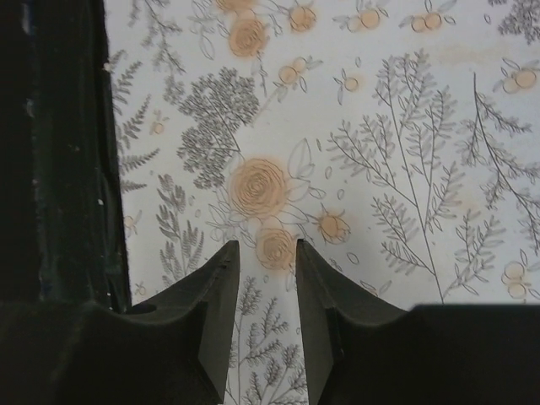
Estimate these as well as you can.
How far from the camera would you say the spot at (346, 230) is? about 202 millimetres
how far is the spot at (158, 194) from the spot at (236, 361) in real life about 128 millimetres
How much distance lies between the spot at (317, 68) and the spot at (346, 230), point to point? about 105 millimetres
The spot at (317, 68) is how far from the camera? about 213 millimetres
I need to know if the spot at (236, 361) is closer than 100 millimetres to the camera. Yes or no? no
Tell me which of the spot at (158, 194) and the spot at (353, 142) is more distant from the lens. the spot at (158, 194)
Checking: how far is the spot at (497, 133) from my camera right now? about 182 millimetres
